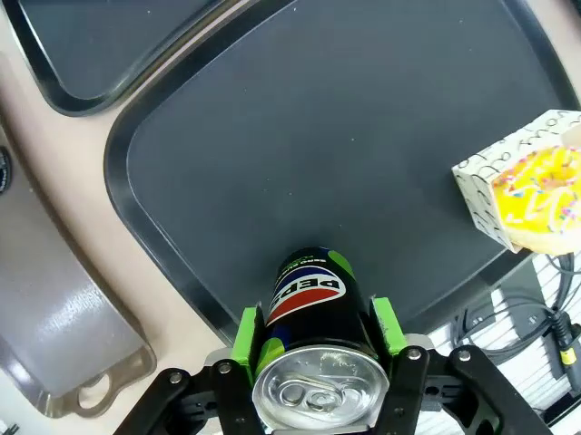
Q: distance between the point at column 74, row 235 and the can @ column 310, row 294? Report lengths in millimetres. Answer in JSON.
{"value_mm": 220}

is the can @ column 310, row 294 more distant from the lens than the tray @ column 319, row 137
Answer in JSON.
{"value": false}

Tell me the distance between the point at column 312, row 125 and the tray @ column 319, row 137. Report lengths in millimetres. Answer in JSON.
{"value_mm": 9}

How far from the camera would you say the point at column 328, row 68 is? Report lengths in millimetres. Answer in JSON.
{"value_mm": 197}

How much further away from here is the point at column 67, row 192 than the point at column 521, row 166? Report lengths in millimetres. Answer in JSON.
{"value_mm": 69}

